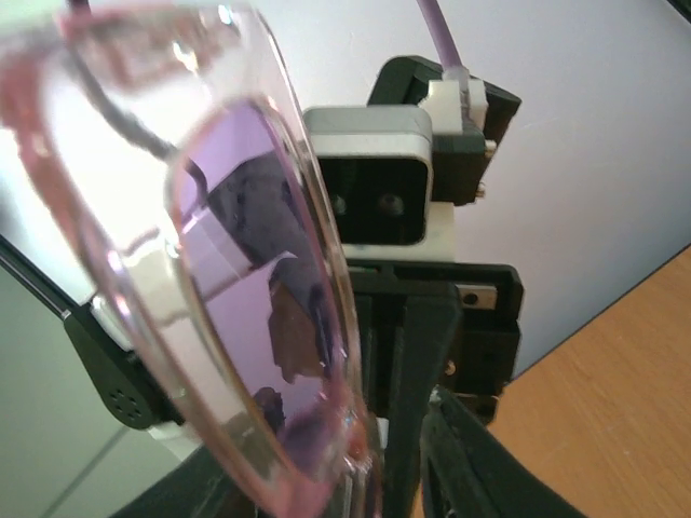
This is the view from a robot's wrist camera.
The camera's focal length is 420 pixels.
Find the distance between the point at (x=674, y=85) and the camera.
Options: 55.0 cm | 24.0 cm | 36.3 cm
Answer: 55.0 cm
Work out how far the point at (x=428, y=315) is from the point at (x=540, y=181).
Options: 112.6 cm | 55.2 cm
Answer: 55.2 cm
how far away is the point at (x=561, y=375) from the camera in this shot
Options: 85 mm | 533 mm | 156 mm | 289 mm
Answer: 533 mm
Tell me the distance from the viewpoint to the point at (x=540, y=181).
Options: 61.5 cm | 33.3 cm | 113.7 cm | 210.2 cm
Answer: 61.5 cm
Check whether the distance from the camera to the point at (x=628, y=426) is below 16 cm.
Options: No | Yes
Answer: No
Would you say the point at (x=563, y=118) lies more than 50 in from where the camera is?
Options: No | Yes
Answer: No
